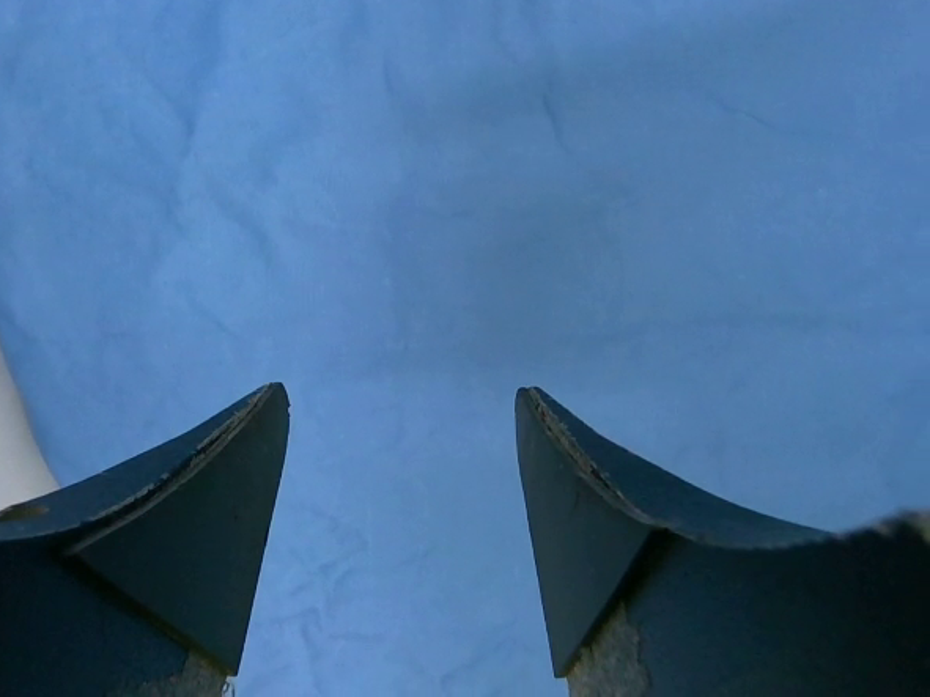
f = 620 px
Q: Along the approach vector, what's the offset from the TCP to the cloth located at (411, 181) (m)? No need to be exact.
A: 0.15 meters
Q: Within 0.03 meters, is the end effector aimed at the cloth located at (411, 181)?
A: nope
